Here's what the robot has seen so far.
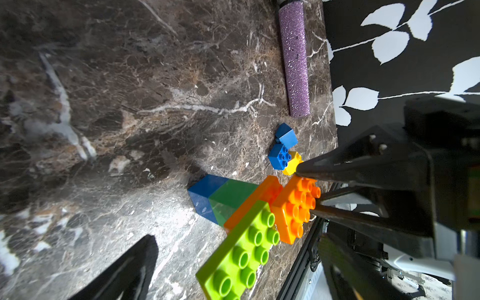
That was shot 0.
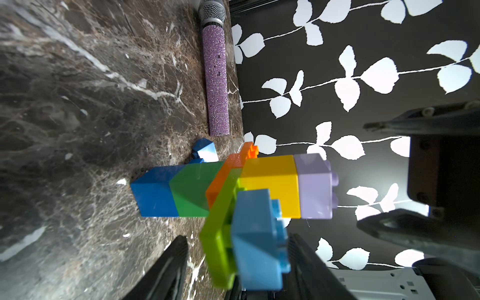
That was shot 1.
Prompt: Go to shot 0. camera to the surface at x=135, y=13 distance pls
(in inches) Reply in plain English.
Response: About 5.9 in.

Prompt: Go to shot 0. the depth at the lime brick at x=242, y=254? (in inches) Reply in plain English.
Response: Approximately 3.9 in.

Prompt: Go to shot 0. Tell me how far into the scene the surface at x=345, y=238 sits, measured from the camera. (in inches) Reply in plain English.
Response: I'd say 16.6 in.

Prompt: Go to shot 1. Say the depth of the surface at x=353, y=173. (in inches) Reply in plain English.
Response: Roughly 23.9 in.

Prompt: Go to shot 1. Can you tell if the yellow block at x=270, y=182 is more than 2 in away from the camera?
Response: Yes.

